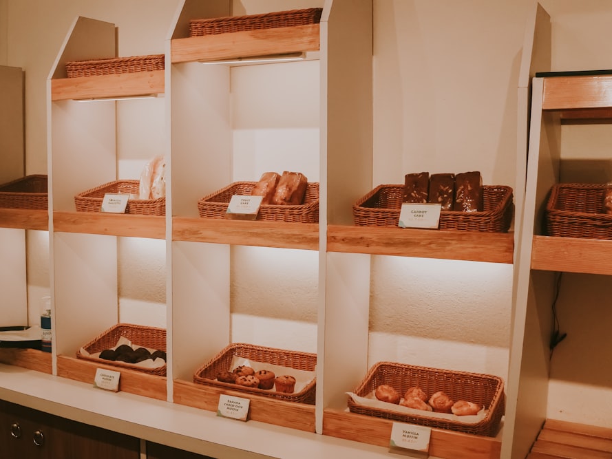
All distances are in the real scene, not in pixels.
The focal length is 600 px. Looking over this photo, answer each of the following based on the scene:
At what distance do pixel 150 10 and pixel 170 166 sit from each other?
3.12ft

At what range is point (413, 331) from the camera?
219cm

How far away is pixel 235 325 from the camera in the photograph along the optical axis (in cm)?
257

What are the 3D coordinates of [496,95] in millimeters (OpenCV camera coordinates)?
(644, -451, 2005)

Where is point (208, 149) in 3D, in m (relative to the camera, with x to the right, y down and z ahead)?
(-0.39, -0.32, 2.38)

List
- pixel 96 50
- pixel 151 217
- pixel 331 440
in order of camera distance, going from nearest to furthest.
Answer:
pixel 331 440 → pixel 151 217 → pixel 96 50

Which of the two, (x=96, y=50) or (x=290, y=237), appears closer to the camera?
(x=290, y=237)

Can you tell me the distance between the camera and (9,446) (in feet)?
8.17

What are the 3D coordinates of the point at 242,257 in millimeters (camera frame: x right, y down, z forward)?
(-269, 120, 2527)

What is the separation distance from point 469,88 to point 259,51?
0.73 m

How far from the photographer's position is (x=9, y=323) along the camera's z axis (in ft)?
10.2

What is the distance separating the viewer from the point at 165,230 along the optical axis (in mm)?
2227

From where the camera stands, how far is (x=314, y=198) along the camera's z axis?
7.35 ft

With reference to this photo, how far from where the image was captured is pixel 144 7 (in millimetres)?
2720

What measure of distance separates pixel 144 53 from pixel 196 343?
4.40 feet

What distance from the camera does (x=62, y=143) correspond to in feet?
8.39

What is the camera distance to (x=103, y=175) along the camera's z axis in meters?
2.77

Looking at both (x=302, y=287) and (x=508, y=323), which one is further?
(x=302, y=287)

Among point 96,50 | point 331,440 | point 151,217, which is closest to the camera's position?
point 331,440

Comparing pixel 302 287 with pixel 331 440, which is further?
pixel 302 287

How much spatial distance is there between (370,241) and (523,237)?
46cm

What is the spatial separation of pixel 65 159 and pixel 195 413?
4.06ft

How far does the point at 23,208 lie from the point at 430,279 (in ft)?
6.08
